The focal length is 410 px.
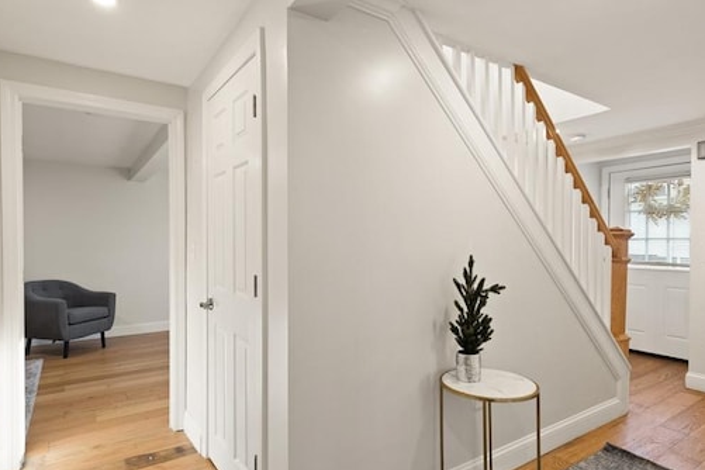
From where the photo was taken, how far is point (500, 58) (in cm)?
236

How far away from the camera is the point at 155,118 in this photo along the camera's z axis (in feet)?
8.66

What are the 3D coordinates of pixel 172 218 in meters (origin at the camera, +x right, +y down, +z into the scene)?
(-1.20, -0.11, 2.71)

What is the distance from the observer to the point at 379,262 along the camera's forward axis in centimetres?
174

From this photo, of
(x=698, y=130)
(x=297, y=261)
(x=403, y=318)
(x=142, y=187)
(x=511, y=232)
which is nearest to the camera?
(x=297, y=261)

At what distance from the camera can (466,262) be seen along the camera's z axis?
6.74 ft

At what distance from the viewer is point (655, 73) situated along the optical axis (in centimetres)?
257

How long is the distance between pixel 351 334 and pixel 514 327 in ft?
3.51

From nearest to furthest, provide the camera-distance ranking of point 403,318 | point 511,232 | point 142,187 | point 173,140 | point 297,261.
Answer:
point 297,261 → point 403,318 → point 511,232 → point 173,140 → point 142,187

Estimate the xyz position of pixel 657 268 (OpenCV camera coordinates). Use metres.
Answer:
(3.29, 0.36, 4.54)

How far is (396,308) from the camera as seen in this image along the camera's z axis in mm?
1788

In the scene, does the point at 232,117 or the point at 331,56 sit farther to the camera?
the point at 232,117

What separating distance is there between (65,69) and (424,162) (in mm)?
2128

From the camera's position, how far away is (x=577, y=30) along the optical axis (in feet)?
6.75

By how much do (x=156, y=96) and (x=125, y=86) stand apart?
0.59 ft

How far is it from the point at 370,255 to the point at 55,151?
4735 mm

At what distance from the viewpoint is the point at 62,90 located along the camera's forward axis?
2312 mm

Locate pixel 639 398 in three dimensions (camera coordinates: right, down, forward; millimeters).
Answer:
(2262, 1294, 3331)

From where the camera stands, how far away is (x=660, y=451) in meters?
2.49

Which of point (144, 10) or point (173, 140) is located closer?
point (144, 10)

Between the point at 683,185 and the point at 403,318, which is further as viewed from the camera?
the point at 683,185

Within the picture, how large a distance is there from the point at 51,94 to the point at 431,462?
109 inches

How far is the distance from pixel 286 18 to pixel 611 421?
3165mm
